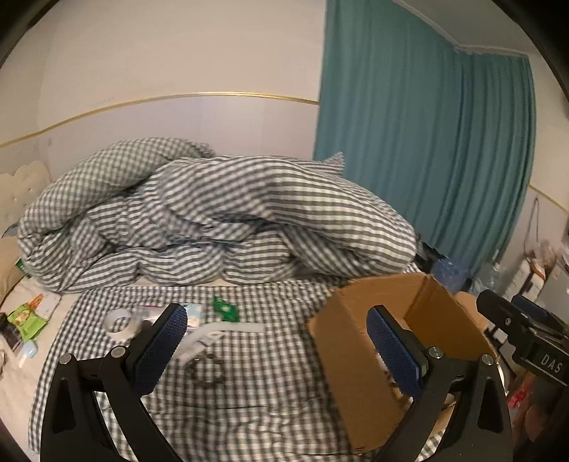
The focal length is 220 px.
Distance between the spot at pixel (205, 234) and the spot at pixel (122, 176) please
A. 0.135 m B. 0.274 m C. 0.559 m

B

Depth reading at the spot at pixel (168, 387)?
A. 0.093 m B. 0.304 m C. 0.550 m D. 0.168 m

B

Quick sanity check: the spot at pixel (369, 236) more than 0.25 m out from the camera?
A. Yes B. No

A

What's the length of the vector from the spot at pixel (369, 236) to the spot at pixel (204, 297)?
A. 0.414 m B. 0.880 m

A

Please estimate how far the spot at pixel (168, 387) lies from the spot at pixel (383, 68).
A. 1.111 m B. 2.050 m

B

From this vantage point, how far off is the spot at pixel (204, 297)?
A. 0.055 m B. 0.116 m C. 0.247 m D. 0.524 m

D

